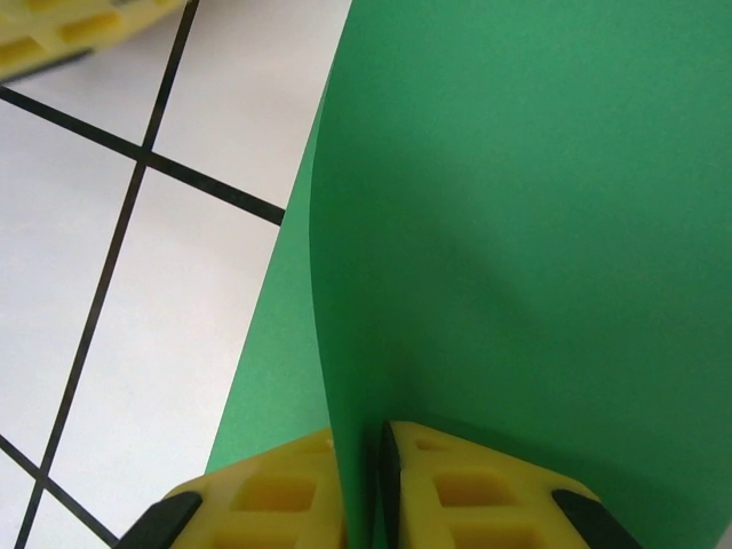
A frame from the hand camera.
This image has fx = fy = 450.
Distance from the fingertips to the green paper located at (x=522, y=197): 57 mm.
